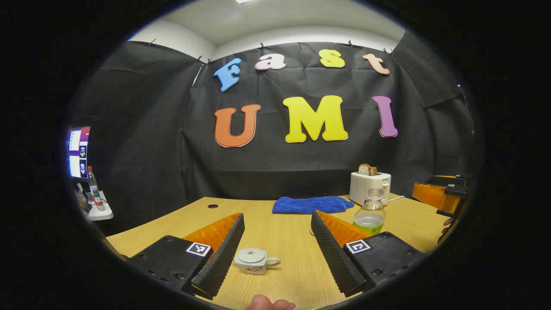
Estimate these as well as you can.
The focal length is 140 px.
Estimate, in the real 3D scene, the distance from the white toaster at column 368, row 184 to the spot at column 317, row 163. Measure in inches. Digits only.
=> 11.5
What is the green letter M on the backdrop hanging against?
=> The letter M is yellow, not green, and it hangs against a black backdrop.
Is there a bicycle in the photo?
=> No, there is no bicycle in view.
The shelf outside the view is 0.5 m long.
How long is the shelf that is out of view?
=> The shelf is 0.5 m long.
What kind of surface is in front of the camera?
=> It is a light wood-coloured tabletop.
